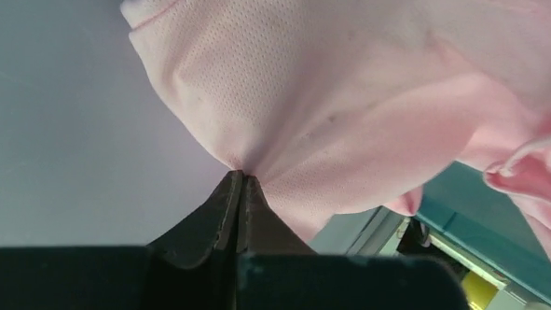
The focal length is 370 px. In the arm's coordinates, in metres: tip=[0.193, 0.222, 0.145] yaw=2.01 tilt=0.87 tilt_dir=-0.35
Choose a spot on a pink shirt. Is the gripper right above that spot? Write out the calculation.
Pink shirt: pixel (365, 59)
Spot straight below the gripper: (261, 159)
Offset right in the picture: about 0.006 m
Offset up in the picture: about 0.022 m
Picture right, in the arm's axes = (cos(yaw), sin(yaw)) = (cos(2.01), sin(2.01)) = (-0.425, 0.905)
Picture up, in the arm's axes = (-sin(yaw), cos(yaw)) = (-0.905, -0.425)
Move = offset right * picture right + offset up * picture up = 0.006 * (-0.425, 0.905) + 0.022 * (-0.905, -0.425) = (-0.022, -0.004) m
Target = tip + move = (0.193, 0.222) + (-0.022, -0.004) = (0.171, 0.218) m
Distance to move = sqrt((-0.022)^2 + (-0.004)^2) = 0.022 m
Lined up (within 0.02 m)? 0.022 >= 0.02, so no
